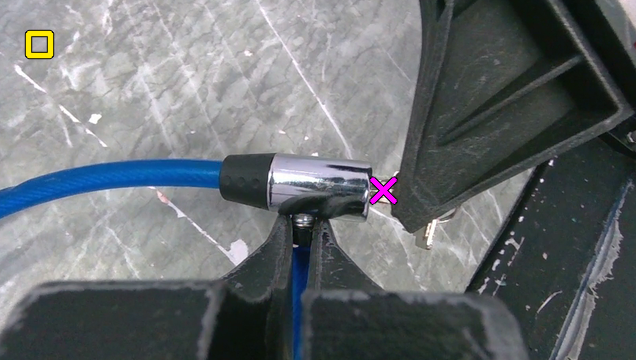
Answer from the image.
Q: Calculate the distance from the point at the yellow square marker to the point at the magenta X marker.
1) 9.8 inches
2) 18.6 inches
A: 1
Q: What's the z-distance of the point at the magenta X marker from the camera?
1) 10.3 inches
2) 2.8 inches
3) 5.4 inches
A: 3
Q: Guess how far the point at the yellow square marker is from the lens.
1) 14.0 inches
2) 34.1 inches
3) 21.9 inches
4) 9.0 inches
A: 4
